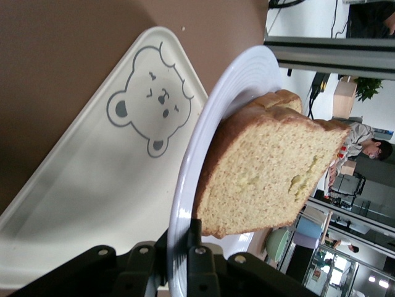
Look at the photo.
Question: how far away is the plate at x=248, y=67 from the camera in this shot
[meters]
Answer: Depth: 0.166 meters.

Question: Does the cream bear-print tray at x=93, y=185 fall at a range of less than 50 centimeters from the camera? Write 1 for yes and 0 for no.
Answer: 1

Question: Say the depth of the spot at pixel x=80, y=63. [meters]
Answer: Estimated at 0.195 meters.

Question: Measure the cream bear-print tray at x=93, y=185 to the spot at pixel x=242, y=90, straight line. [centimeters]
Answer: The distance is about 16.6 centimeters.

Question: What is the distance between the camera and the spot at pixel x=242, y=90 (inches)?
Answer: Looks like 6.9 inches.

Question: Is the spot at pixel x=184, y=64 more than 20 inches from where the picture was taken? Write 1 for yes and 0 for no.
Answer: 0

